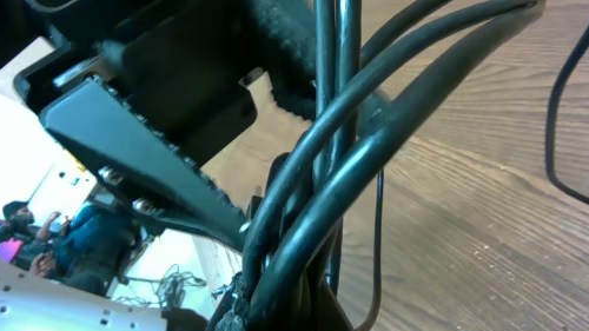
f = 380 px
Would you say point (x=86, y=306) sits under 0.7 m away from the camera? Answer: Yes.
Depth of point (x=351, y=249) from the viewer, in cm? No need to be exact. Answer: 51 cm.
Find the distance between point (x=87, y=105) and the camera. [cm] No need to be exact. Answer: 11 cm.
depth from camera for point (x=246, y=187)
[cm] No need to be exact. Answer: 83 cm.
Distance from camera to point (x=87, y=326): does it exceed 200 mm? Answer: Yes.
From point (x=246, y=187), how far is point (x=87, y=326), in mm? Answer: 476 mm.
